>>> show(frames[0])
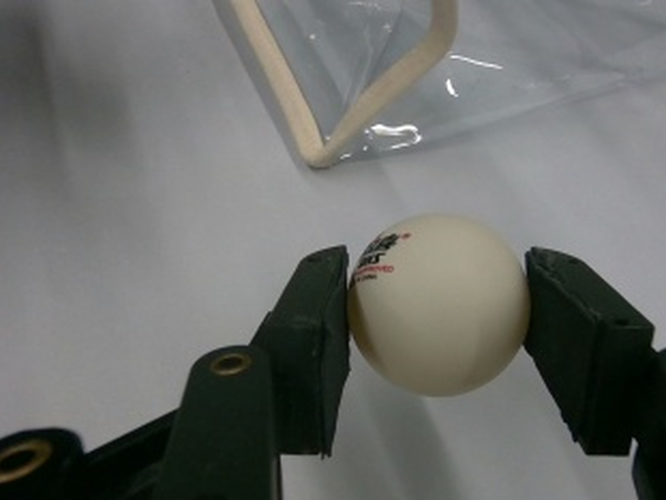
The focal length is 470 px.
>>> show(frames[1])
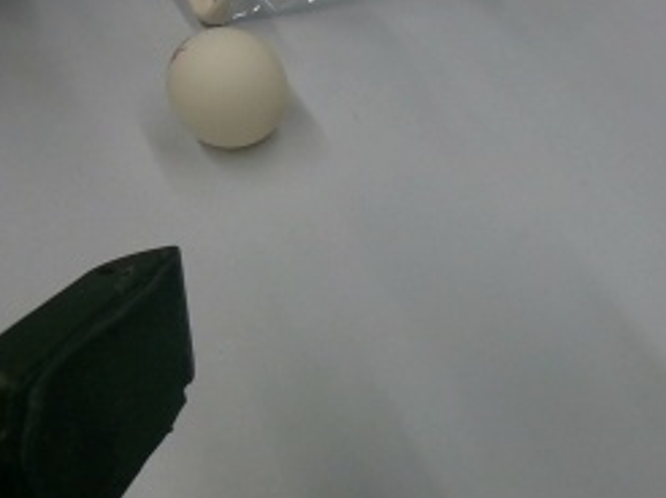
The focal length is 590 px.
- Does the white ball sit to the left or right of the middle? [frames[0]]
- right
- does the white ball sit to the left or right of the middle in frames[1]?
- left
